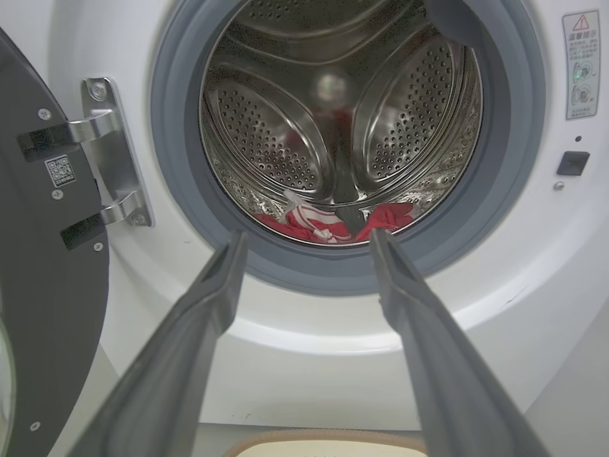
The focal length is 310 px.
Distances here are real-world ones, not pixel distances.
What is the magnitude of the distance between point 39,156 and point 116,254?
136 mm

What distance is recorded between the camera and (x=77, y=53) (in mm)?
245

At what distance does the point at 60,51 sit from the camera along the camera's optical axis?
0.237 m

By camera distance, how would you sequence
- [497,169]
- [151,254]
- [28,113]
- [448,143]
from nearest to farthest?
[28,113] → [497,169] → [151,254] → [448,143]

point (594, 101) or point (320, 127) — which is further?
point (320, 127)

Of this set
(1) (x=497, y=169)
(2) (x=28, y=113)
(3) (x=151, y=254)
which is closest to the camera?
(2) (x=28, y=113)

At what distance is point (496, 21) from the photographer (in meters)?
0.213

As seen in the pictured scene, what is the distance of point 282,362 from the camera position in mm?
416

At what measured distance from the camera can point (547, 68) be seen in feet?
0.754

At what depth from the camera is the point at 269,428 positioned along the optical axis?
52.5 centimetres

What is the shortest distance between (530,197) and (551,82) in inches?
4.09

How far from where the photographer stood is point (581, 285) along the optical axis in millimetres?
319

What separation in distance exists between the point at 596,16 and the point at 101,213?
421 millimetres

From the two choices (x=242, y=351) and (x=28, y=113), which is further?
(x=242, y=351)

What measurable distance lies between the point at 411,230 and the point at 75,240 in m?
0.346

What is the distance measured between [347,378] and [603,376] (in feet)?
1.882

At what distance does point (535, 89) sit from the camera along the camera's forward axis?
23.9 centimetres

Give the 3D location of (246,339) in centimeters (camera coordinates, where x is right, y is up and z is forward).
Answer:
(-7.2, -13.7, 39.4)

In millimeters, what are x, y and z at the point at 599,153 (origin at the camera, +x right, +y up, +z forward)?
(260, 66, 259)

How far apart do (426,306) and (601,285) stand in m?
0.381

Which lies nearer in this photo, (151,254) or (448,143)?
(151,254)

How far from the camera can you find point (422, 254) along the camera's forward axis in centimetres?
34.2

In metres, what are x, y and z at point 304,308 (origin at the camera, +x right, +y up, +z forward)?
(-0.001, -0.099, 0.390)
